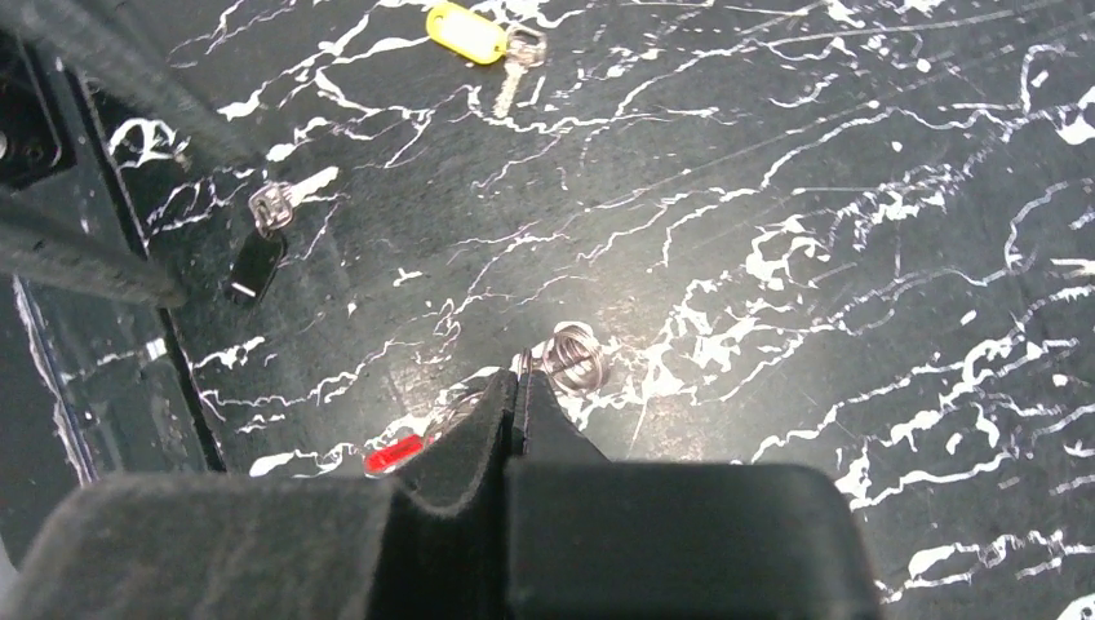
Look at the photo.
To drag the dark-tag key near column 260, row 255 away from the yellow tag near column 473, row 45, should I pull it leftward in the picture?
Yes
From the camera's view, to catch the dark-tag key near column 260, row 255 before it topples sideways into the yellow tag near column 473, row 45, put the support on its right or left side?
Right
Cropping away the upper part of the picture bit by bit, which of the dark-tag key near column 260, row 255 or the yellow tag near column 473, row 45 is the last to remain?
The dark-tag key
